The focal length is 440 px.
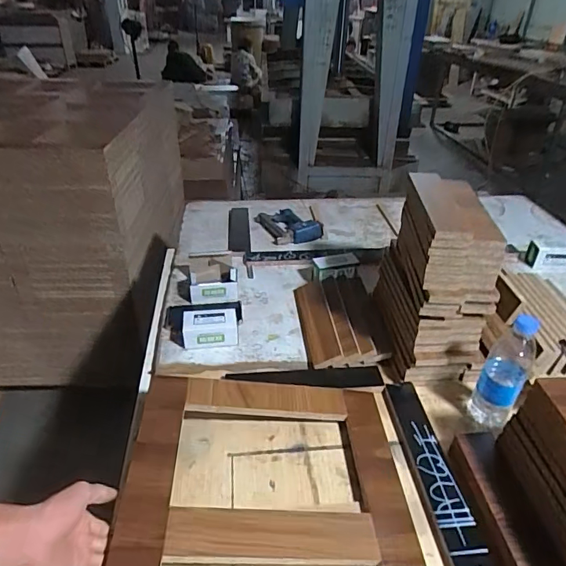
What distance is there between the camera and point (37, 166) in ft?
4.549

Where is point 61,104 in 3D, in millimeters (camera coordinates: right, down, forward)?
(-914, -735, 1831)

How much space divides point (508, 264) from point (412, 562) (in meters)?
0.960

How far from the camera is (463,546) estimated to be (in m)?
0.594

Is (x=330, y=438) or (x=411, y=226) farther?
(x=411, y=226)

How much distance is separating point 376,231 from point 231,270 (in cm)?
55.6

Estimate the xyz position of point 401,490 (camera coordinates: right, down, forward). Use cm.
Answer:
(17.6, 30.8, 65.9)

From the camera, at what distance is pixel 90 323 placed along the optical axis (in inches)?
66.12

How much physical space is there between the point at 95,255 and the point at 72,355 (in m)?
0.539

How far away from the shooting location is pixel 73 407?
191.5cm

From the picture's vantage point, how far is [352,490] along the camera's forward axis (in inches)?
26.30

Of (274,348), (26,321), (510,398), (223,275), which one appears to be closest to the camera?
(510,398)

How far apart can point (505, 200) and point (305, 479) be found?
1419 mm

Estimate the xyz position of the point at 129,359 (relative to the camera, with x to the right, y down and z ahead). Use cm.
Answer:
(-62.2, 31.1, 180.2)

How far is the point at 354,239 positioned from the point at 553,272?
56.2cm

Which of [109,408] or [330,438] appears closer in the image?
[330,438]

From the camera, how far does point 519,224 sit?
1496 mm

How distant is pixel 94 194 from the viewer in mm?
1347

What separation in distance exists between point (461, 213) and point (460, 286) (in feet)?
0.534

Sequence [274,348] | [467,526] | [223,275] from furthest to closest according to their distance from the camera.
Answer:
1. [223,275]
2. [274,348]
3. [467,526]

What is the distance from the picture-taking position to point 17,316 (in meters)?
1.643

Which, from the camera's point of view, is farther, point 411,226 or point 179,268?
point 179,268

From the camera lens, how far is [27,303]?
1.593m
